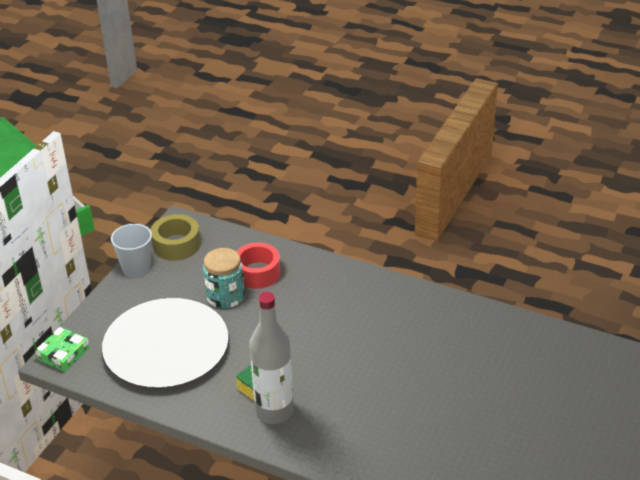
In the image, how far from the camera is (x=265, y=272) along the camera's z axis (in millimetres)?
2552

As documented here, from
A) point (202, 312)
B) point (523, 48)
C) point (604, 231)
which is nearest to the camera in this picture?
point (202, 312)

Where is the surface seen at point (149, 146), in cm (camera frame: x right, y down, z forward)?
(-62.7, -34.4, 428.5)

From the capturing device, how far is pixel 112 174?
415.6cm

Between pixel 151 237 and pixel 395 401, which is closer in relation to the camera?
pixel 395 401

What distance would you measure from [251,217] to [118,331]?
5.004ft

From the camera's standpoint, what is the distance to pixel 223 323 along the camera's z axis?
2.462 meters

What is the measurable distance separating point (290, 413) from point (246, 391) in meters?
0.104

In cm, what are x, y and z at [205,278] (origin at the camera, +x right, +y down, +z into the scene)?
(-24.5, 8.3, 249.6)

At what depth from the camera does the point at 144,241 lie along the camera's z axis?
8.610ft

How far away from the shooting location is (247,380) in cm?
231.1

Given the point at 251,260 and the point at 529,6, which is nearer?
the point at 251,260

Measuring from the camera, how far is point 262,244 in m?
2.618

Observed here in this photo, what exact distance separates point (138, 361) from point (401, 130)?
7.021ft

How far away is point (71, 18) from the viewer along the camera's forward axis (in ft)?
16.534

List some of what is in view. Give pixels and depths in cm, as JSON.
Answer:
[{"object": "bottle", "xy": [271, 365], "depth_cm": 216.8}, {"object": "plate", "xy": [165, 342], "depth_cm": 244.7}]

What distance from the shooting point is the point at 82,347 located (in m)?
2.420

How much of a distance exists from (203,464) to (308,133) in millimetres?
1579
